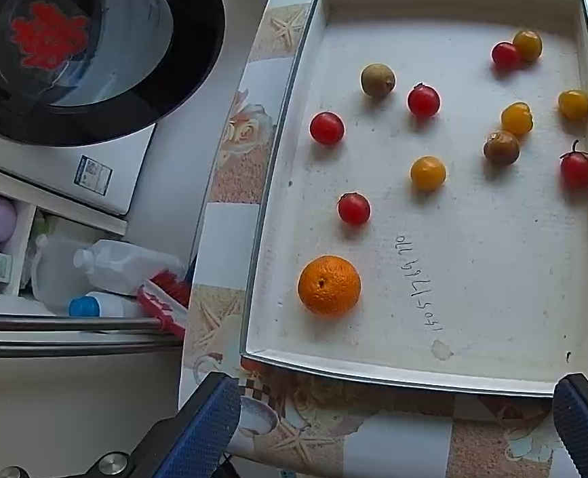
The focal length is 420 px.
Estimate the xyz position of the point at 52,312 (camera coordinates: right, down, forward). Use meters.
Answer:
(-0.534, 0.145, 0.790)

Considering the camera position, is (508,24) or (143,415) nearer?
(508,24)

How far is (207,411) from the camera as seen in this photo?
0.313 ft

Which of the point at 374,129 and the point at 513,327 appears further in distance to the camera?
the point at 374,129

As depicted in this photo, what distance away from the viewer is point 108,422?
589 mm

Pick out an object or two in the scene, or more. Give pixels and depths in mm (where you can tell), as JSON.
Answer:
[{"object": "mandarin", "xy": [329, 284], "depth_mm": 237}, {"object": "washing machine", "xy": [19, 22]}, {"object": "white tray", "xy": [500, 327], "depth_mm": 224}]

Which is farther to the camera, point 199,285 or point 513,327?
point 199,285

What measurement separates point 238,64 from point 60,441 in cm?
94.3

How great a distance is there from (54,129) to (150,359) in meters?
0.483

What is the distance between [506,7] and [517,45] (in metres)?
0.048

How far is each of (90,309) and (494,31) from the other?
2.617 feet

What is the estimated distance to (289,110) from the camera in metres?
0.281

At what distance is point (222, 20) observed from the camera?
602mm

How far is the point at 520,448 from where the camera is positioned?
0.665 ft

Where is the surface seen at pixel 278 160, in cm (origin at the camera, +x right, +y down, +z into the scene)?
(-1.1, -5.2, 27.6)

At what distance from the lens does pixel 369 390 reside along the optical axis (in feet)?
0.801

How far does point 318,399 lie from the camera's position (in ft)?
0.838

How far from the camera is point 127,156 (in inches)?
38.69
